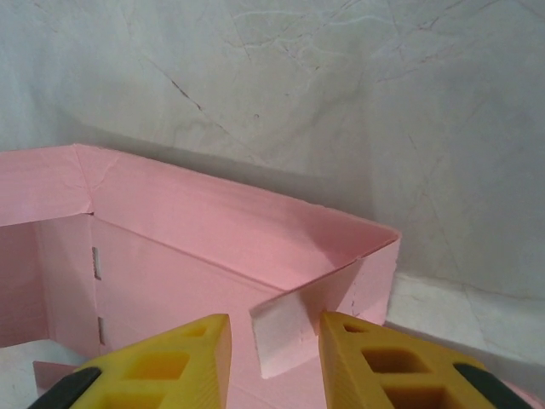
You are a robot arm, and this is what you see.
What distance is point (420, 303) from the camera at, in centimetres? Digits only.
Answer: 10
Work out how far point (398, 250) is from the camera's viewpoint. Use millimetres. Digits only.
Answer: 104
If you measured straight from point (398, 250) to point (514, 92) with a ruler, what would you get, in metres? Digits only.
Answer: 0.05
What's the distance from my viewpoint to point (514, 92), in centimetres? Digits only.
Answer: 8
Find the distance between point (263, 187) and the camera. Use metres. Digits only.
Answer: 0.12
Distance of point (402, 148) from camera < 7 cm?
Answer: No
